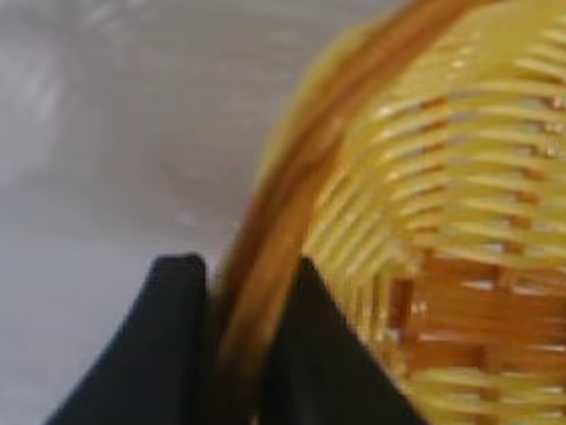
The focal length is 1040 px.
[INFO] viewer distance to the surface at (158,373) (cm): 9.4
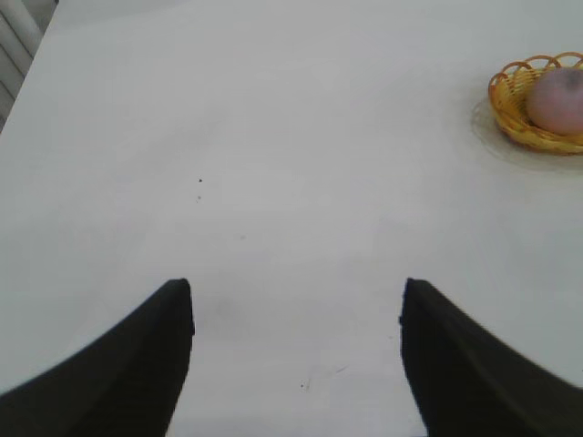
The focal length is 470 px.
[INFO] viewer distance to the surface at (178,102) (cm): 35.7
